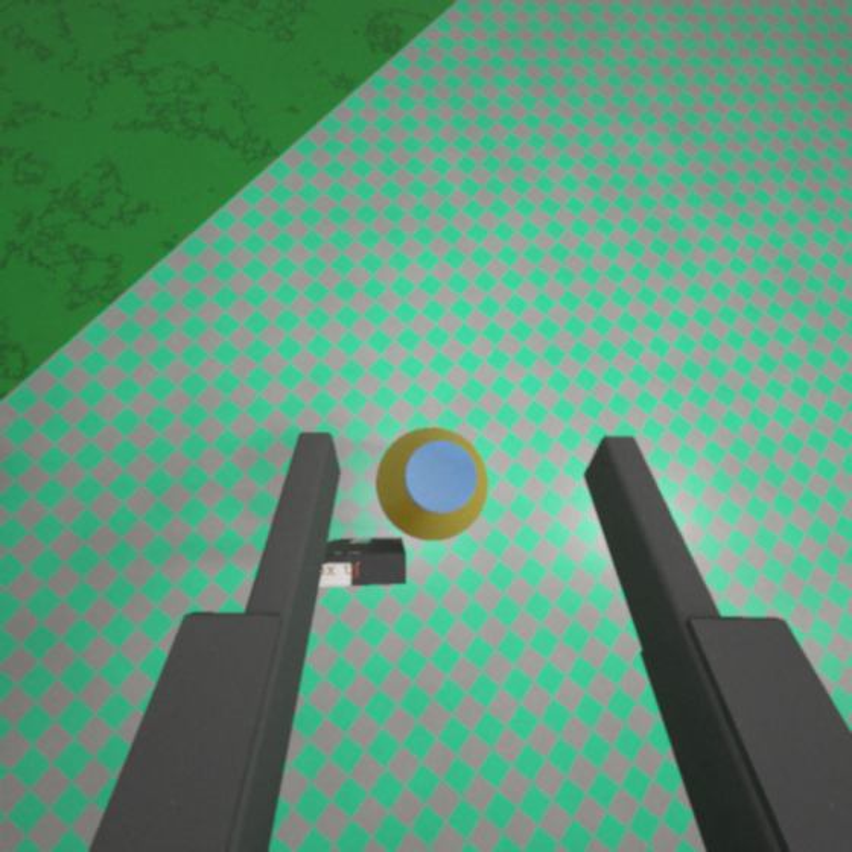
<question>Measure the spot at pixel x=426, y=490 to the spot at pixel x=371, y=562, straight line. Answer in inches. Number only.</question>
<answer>2</answer>
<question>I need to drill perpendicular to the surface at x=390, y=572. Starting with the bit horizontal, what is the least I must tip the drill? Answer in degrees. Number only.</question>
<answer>90</answer>
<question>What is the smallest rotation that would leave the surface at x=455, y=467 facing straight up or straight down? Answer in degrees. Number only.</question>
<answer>0</answer>
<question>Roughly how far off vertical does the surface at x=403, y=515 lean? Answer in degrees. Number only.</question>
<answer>33</answer>
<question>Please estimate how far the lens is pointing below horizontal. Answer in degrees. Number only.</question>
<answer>77</answer>
